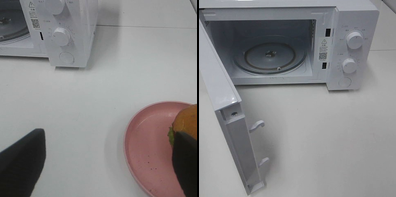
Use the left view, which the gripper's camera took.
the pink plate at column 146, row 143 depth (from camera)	38 cm
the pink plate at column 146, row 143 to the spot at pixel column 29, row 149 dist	31 cm
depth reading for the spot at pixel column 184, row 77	51 cm
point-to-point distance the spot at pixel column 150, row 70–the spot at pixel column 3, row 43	39 cm
